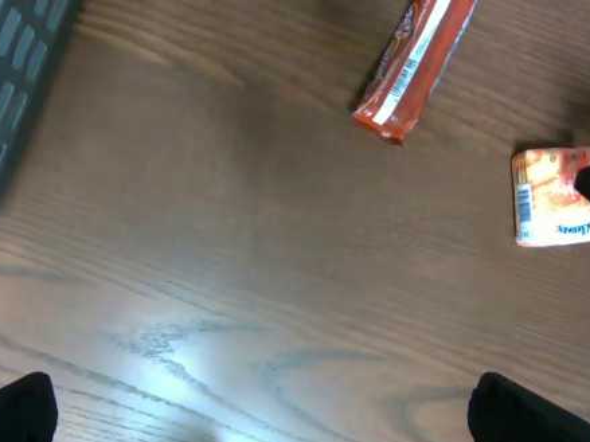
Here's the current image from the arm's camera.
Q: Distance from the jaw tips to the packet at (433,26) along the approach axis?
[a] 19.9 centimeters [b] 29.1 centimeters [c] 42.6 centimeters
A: [b]
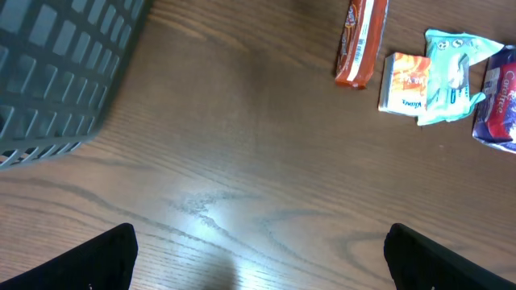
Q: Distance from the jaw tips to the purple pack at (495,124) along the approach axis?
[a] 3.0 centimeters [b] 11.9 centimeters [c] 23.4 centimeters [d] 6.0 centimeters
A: [c]
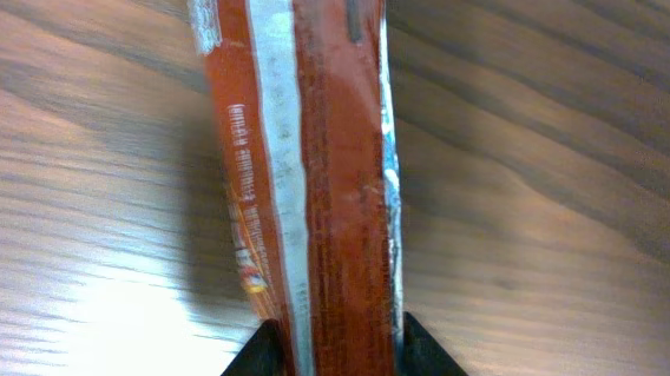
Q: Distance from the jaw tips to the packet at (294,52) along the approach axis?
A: 1.0 centimeters
